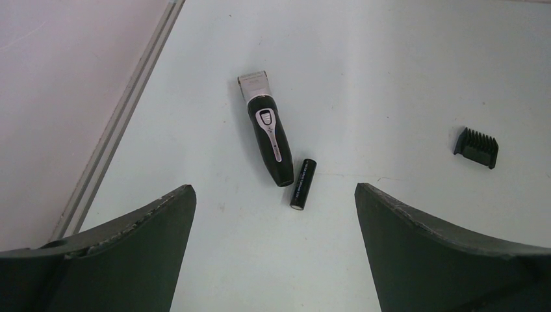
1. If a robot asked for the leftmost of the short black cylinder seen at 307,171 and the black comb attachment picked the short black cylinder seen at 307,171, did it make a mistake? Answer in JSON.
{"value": "no"}
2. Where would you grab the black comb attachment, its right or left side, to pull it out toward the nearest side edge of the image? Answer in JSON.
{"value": "right"}
